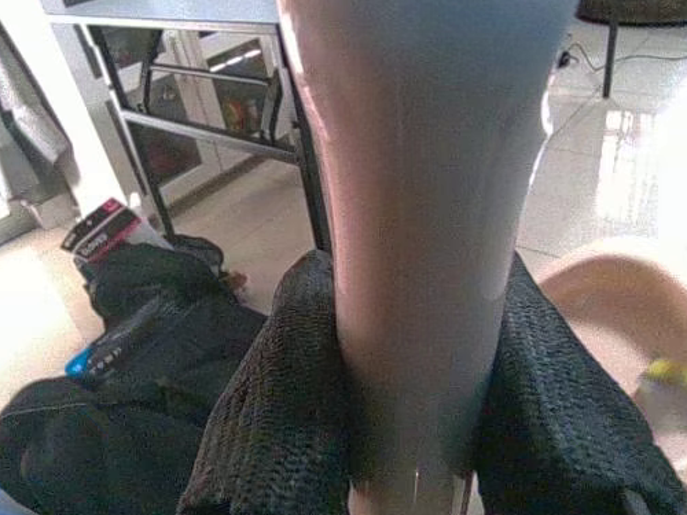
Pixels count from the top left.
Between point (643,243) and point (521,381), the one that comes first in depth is point (521,381).
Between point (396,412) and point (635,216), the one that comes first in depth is point (396,412).
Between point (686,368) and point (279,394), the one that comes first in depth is point (279,394).
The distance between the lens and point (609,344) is 628 millimetres.
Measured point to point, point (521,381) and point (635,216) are 1414 millimetres apart.
